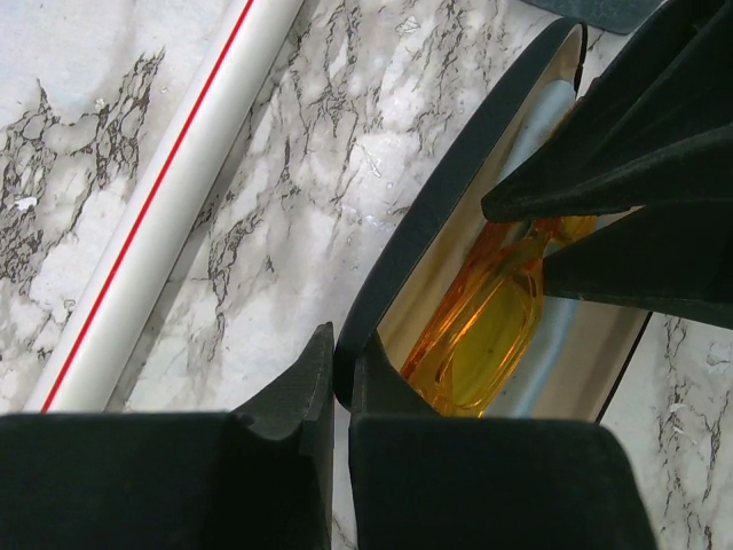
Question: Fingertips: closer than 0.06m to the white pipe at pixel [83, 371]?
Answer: no

